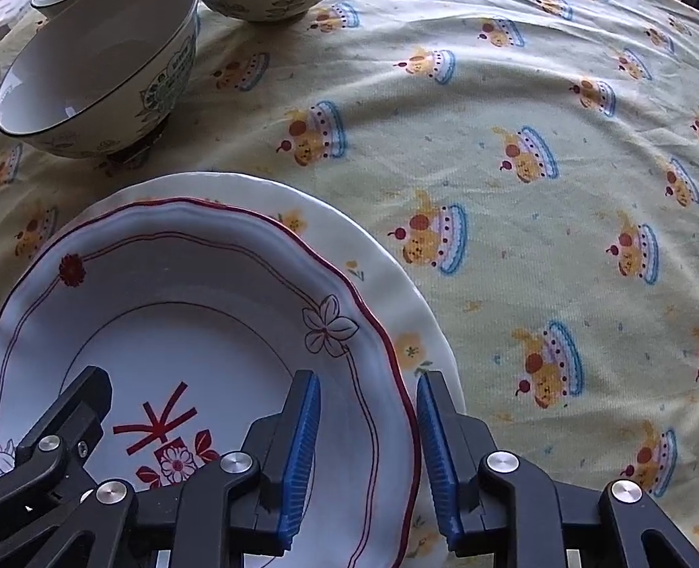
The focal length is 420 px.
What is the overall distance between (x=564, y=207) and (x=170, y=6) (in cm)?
24.3

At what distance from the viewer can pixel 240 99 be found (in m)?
0.224

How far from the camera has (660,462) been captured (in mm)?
152

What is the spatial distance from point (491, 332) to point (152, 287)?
0.475ft

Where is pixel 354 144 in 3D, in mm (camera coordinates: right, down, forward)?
(2, -72, 206)

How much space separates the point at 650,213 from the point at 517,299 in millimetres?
112

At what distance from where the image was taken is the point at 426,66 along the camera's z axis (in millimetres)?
220

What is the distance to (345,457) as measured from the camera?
0.410 feet

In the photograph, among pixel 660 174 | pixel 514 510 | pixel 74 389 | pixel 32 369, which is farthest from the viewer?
pixel 660 174

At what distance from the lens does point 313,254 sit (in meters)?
0.136

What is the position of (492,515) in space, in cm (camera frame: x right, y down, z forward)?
(2.7, 4.4, 6.7)

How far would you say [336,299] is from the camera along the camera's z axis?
132 millimetres

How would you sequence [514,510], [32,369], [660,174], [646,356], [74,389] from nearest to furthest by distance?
[514,510], [74,389], [32,369], [646,356], [660,174]

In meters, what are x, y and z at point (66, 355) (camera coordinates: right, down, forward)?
(-0.118, 0.030, 0.141)

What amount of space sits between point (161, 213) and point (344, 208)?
0.288 feet

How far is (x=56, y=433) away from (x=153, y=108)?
0.490ft

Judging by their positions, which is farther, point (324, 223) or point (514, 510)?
point (324, 223)

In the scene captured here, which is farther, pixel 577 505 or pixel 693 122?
pixel 693 122

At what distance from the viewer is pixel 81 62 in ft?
0.614

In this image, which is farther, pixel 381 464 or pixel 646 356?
pixel 646 356

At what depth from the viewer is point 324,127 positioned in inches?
8.14

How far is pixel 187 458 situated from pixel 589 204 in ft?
0.753

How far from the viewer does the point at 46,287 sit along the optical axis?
5.33 inches
